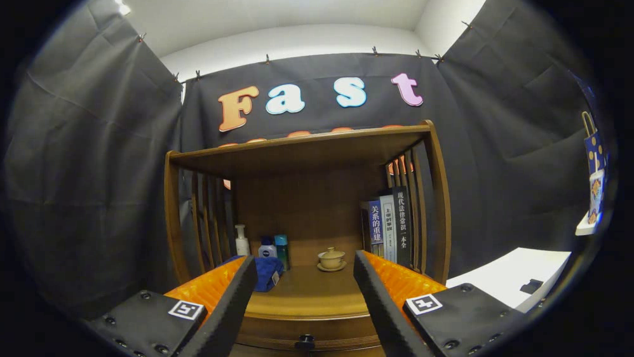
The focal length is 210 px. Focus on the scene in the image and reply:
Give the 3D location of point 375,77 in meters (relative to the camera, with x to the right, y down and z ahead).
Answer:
(0.508, -0.972, 1.530)

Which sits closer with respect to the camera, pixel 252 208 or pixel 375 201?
pixel 375 201

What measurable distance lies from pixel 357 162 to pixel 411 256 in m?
0.36

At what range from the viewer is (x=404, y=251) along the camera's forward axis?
473 millimetres

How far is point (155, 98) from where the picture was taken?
2.777 ft

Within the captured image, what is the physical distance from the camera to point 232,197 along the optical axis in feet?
2.28

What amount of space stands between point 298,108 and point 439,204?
129.1 cm

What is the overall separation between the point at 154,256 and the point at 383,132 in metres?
1.05

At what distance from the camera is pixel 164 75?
921 millimetres

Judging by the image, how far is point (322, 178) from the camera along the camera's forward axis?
0.72 m

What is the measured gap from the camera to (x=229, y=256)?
580mm

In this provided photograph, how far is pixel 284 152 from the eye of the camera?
0.45m

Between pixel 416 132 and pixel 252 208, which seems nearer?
pixel 416 132

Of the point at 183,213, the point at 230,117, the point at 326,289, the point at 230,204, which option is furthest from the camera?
the point at 230,117

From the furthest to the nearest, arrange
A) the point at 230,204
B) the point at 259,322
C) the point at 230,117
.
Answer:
the point at 230,117 > the point at 230,204 > the point at 259,322

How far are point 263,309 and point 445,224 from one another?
419mm

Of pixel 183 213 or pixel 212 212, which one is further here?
pixel 183 213

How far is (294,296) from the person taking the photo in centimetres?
43.3

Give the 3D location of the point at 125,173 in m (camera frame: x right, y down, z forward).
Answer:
(-0.806, -0.018, 0.601)

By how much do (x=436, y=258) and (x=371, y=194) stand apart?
0.39 metres

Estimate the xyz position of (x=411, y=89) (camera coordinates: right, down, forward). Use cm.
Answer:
(82.9, -86.0, 150.7)

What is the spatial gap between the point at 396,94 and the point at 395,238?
1465 mm

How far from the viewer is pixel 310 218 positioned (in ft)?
2.30
